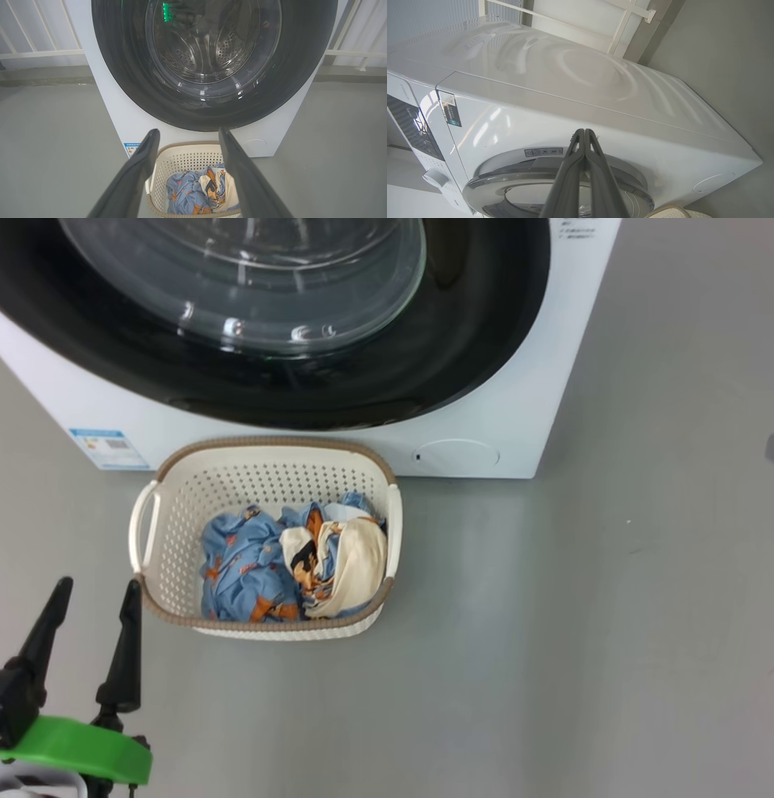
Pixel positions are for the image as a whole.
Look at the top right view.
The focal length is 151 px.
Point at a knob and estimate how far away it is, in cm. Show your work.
Pixel: (435, 179)
Endpoints: (426, 171), (444, 184)
Size in pixels = √((444 − 426)² + (184 − 171)²) = 22 px
Physical size ≈ 5.3 cm
Distance = focal length × physical size ÷ size in pixels = 151 × 5.3 ÷ 22 = 36.4 cm
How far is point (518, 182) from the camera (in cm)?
25.0
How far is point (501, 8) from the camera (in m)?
0.752
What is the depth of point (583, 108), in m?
0.261
